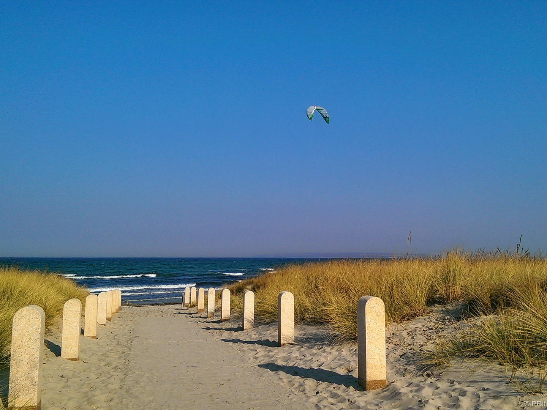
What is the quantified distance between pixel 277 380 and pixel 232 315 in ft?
26.9

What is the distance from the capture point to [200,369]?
659 centimetres

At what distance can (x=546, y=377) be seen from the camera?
152 inches

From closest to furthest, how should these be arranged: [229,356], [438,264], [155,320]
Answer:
[229,356]
[438,264]
[155,320]

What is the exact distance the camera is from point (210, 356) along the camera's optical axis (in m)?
7.62

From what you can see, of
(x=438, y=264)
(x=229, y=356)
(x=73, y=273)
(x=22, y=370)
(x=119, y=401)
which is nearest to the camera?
(x=22, y=370)

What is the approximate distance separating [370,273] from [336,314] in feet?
7.82

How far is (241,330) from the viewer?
10.6 metres

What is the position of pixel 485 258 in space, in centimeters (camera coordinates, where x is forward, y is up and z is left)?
(1040, -136, -533)

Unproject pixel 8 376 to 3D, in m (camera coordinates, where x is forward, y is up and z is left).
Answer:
(5.17, -2.14, 3.31)

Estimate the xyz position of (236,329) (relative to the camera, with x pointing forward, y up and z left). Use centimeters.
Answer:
(1077, -325, 97)

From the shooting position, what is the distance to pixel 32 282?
9790 mm

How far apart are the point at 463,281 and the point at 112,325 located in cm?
990

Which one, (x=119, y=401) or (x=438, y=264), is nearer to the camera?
(x=119, y=401)

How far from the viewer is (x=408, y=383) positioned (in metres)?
4.60

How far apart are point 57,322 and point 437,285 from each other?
26.8 ft

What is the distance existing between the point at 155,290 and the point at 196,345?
29.1 m

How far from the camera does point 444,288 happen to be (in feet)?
25.3

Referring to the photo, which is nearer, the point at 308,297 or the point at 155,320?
the point at 308,297

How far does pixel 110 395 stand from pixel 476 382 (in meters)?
4.31

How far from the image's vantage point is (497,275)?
7390 millimetres

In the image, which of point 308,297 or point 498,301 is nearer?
point 498,301

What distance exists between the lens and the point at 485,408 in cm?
355
